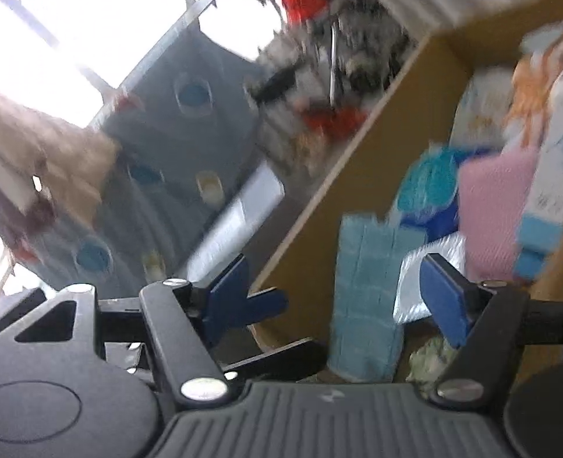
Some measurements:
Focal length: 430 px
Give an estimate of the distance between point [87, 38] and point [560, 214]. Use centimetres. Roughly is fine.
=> about 267cm
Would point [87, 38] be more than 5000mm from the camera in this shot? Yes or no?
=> no
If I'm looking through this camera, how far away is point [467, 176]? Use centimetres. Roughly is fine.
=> about 37cm
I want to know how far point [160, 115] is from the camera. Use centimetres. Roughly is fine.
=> about 225cm
